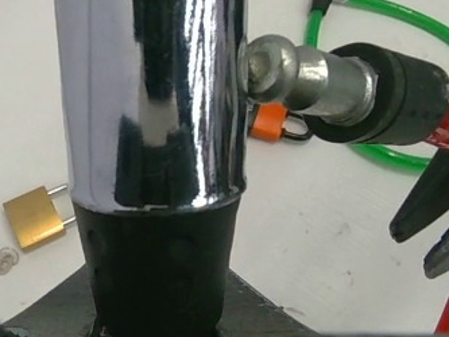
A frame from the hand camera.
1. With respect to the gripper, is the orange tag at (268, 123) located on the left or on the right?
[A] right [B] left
[A]
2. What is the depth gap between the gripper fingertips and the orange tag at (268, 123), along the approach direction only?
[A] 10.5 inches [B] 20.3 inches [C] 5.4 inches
[A]
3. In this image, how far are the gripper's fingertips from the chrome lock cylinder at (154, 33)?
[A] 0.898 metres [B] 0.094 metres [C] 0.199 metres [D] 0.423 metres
[B]
